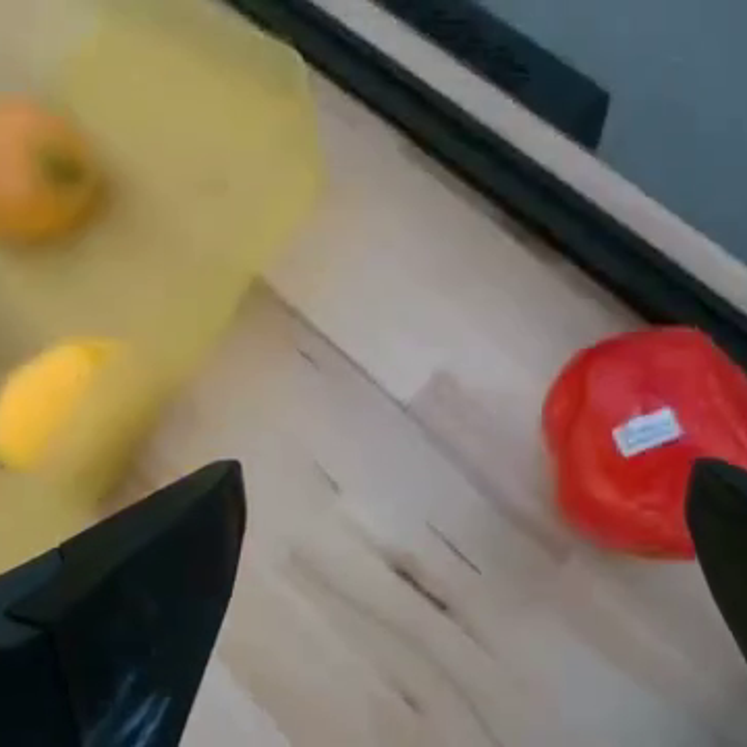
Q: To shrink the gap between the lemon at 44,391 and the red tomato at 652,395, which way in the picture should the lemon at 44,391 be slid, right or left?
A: right
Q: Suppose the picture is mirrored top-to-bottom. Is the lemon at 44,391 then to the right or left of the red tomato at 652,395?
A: left
